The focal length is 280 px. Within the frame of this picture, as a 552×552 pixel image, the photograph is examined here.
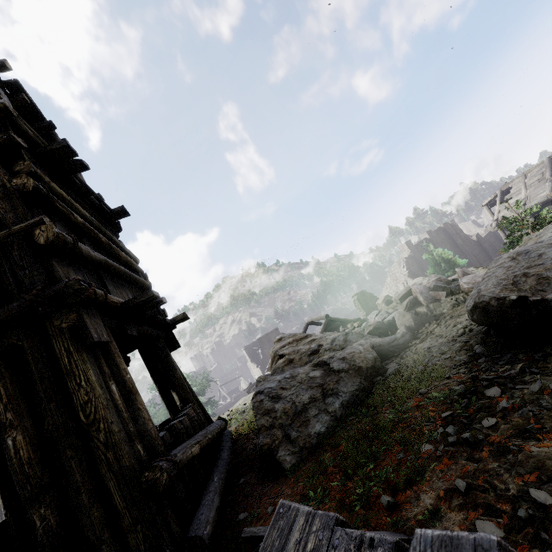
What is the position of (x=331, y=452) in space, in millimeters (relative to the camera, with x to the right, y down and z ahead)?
(644, 2043, 3197)

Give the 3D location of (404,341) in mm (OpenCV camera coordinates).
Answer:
(2549, 1313, 5492)

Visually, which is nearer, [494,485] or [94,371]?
[494,485]

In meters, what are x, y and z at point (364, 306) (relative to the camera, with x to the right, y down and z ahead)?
(9.50, 3.29, 29.66)

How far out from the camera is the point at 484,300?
312cm

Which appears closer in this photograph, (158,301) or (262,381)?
(158,301)

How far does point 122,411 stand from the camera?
2.84 metres

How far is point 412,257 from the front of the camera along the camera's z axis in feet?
124

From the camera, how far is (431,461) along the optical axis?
220 cm

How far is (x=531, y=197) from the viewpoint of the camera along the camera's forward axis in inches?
997

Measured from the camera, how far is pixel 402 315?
6.45 metres

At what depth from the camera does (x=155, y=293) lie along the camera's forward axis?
379cm

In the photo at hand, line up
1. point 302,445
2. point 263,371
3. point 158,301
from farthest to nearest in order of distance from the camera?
point 263,371
point 158,301
point 302,445

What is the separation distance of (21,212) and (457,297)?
7884mm

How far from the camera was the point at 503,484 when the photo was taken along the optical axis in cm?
169

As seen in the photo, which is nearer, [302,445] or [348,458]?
[348,458]

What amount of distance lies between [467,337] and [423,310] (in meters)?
2.57

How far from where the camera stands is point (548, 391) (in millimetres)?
2191

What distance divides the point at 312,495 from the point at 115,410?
80.9 inches

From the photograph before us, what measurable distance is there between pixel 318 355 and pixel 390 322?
87.2 inches

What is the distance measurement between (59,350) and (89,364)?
29 cm

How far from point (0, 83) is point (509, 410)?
9748 millimetres

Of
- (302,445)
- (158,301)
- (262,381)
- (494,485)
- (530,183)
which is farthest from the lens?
(530,183)
